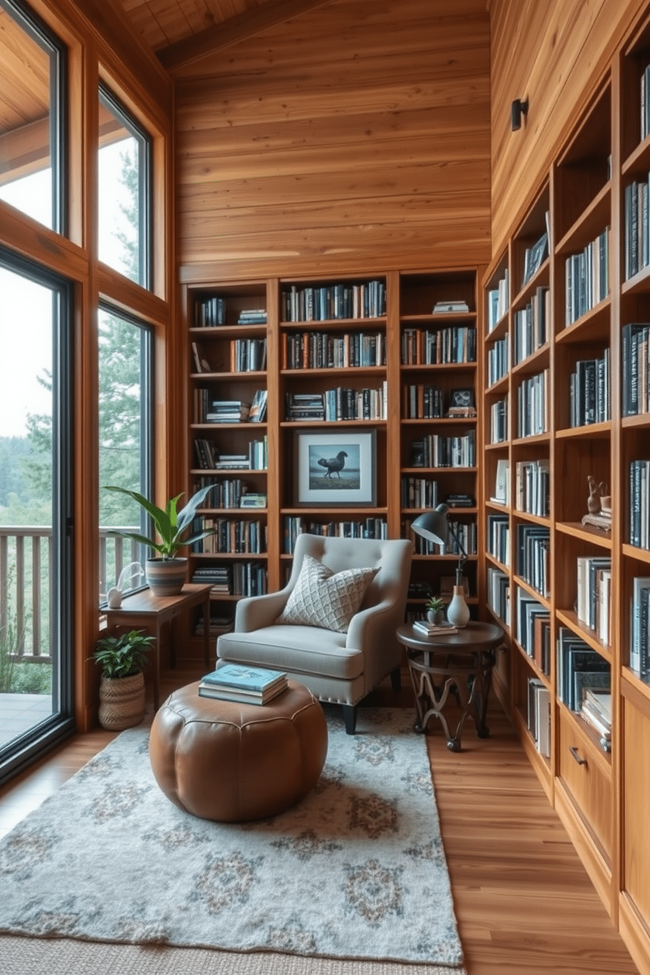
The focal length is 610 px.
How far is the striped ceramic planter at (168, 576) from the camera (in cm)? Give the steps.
Endpoints: (145, 575), (186, 575)
Real span ≈ 23.3 cm
Span in pixels = 186 - 145 = 41 px
Distance from the camera = focal length * real span / span in pixels = 610 * 23.3 / 41 = 346.7 cm
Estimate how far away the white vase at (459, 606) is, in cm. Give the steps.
Endpoints: (459, 585), (459, 627)
Real span ≈ 21.1 cm
Span in pixels = 627 - 585 = 42 px
Distance from the camera = focal length * real span / span in pixels = 610 * 21.1 / 42 = 306.5 cm
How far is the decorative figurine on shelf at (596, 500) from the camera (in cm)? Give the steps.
Endpoints: (601, 481), (596, 528)
Real span ≈ 15.9 cm
Span in pixels = sqrt((601 - 596)^2 + (528 - 481)^2) = 47 px
Distance from the camera = focal length * real span / span in pixels = 610 * 15.9 / 47 = 206.4 cm
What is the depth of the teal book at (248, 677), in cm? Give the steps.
Endpoints: (209, 673), (285, 684)
Real span ≈ 29.8 cm
Span in pixels = sqrt((285 - 209)^2 + (684 - 673)^2) = 77 px
Distance from the camera = focal length * real span / span in pixels = 610 * 29.8 / 77 = 236.1 cm
